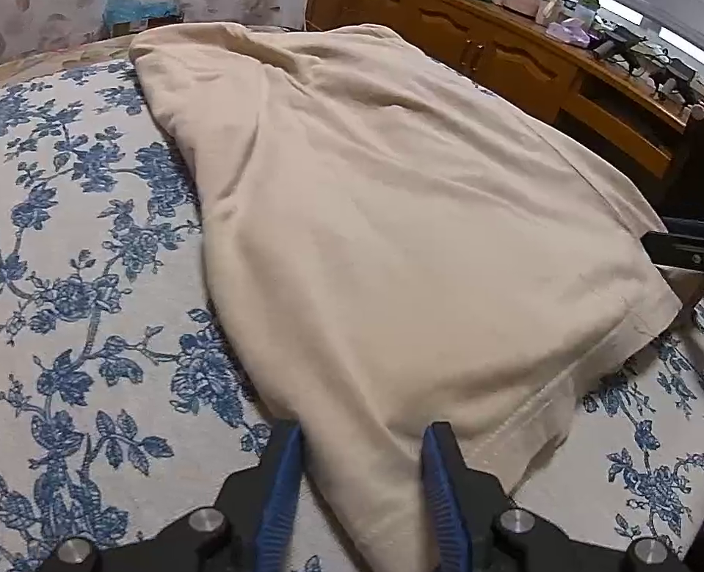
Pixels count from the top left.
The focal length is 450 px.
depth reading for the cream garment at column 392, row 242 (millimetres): 181
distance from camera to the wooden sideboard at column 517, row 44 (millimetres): 1226
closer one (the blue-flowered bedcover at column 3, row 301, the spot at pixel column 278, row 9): blue-flowered bedcover at column 3, row 301
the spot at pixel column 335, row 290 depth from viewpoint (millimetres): 159
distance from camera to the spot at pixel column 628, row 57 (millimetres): 1138
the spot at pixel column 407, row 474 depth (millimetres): 118
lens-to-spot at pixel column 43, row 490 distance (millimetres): 100
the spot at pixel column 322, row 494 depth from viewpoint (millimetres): 122
